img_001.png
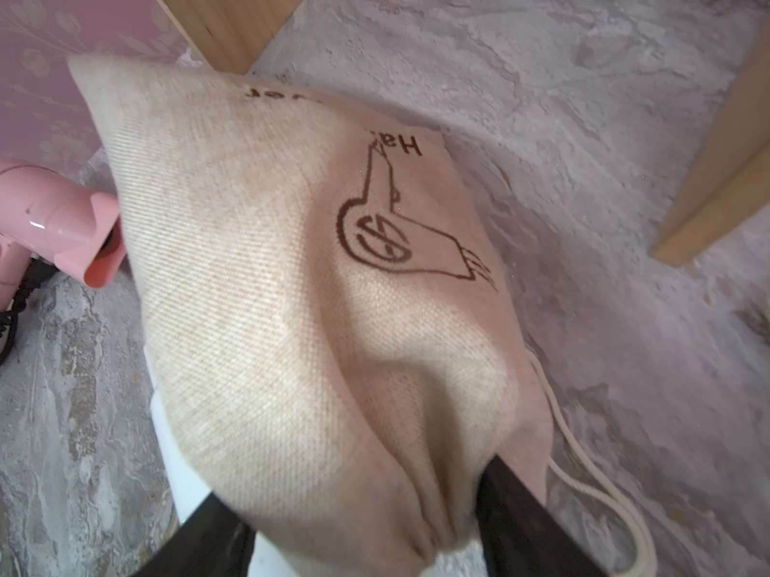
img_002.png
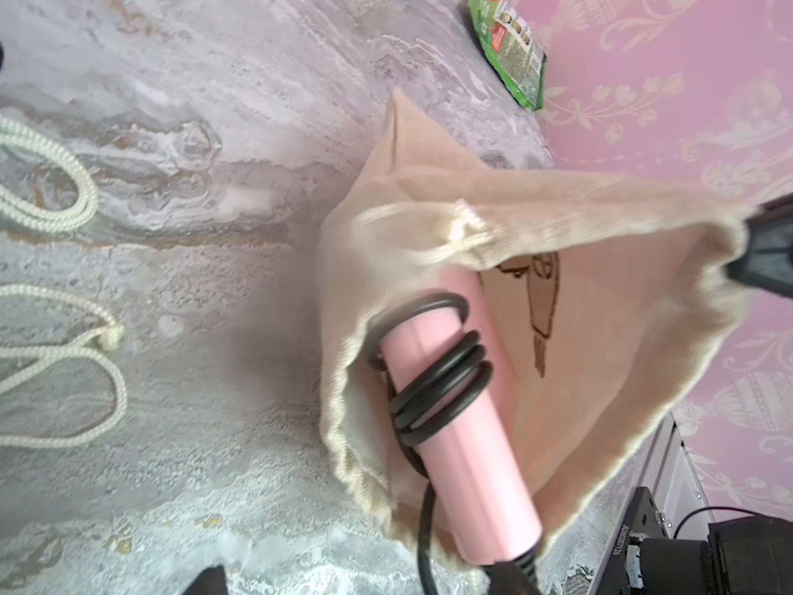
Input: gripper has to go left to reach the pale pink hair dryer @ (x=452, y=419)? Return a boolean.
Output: False
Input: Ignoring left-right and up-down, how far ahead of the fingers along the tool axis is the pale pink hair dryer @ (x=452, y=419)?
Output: About 5.0 centimeters.
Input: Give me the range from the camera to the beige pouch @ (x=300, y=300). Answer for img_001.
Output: About 7.4 centimeters.
